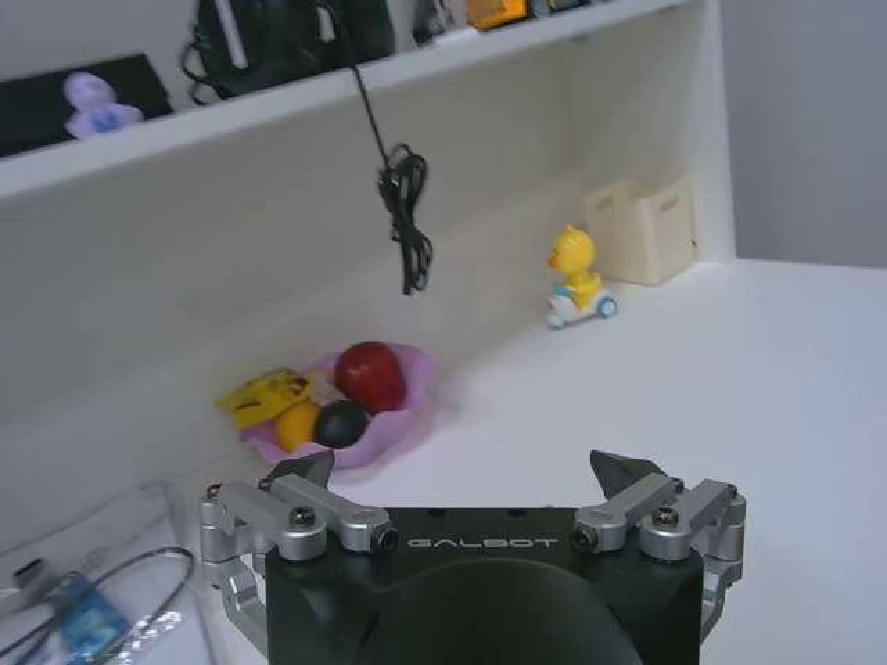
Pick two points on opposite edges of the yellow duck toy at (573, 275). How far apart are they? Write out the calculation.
True size ≈ 11.4 cm
Opposite edges: (564, 230), (583, 318)
Size in the image = √((583 − 564)² + (318 − 230)²) = 90 px
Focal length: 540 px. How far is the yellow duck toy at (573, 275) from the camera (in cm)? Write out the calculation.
Depth = focal length × true size ÷ size in the image = 540 × 11.4 ÷ 90 = 68.4 cm
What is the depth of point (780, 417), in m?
0.442
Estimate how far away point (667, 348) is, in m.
0.588
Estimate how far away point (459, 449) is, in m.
0.532
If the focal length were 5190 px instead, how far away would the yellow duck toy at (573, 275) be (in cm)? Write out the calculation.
Depth = focal length × true size ÷ size in the image = 5190 × 11.4 ÷ 90 = 657.4 cm
